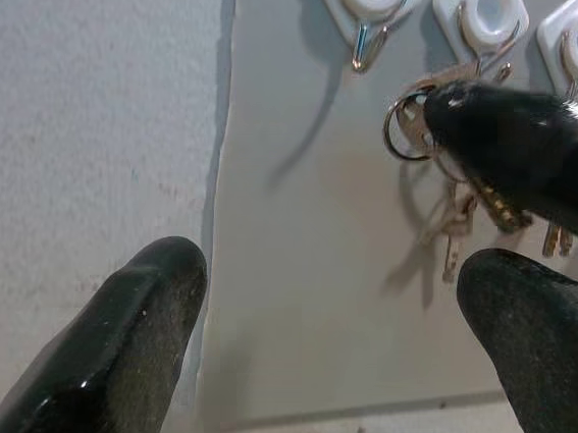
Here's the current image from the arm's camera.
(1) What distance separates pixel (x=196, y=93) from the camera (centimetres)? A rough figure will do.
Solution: 16cm
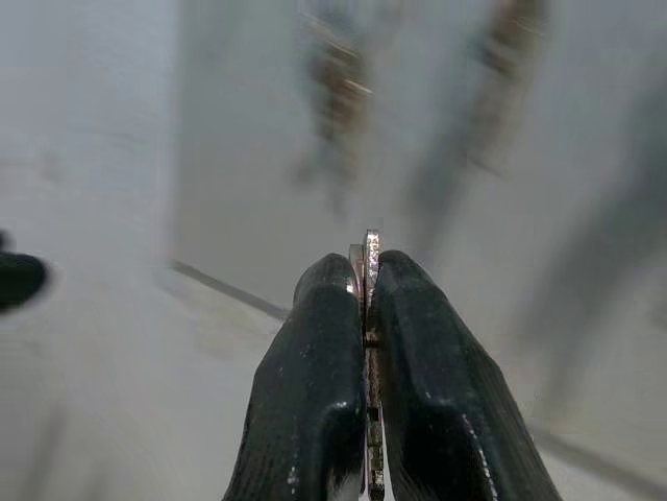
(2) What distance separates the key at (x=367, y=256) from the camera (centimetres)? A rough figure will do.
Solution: 10cm
